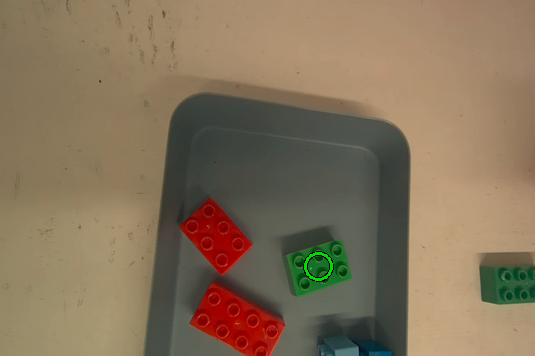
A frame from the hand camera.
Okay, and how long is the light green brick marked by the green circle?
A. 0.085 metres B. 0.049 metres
B
